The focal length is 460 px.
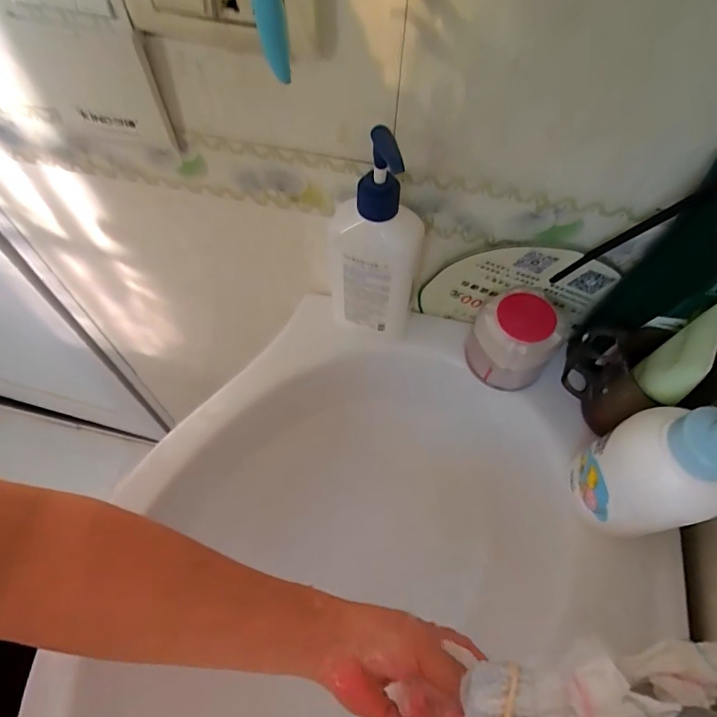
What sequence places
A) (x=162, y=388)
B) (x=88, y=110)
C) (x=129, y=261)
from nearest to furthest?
(x=88, y=110), (x=129, y=261), (x=162, y=388)

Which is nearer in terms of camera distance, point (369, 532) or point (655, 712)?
point (655, 712)

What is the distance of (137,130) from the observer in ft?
1.127

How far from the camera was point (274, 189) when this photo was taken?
1.248 feet

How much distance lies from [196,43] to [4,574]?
12.51 inches

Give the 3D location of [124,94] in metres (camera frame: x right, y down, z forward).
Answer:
(-0.161, -0.182, 0.319)

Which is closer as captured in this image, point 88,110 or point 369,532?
point 88,110

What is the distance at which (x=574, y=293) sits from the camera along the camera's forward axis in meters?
0.407

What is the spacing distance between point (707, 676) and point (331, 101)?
0.443 metres

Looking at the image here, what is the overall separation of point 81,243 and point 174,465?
279mm

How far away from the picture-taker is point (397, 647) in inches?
12.62

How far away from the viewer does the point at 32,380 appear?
0.995m

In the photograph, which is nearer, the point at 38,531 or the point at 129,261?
the point at 38,531

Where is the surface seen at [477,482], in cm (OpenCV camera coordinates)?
(12.5, 13.0, 48.5)

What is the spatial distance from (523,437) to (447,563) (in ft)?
0.527

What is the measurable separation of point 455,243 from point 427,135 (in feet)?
0.315

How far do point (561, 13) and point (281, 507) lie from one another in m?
0.441

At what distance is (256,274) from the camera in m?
0.505

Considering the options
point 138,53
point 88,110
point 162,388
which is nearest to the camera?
point 138,53

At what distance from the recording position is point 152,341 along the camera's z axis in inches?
26.62

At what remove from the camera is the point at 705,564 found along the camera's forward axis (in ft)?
1.153

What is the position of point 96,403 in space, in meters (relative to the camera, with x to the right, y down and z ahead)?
(-0.579, 0.100, 1.024)

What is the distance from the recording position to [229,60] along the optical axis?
298mm
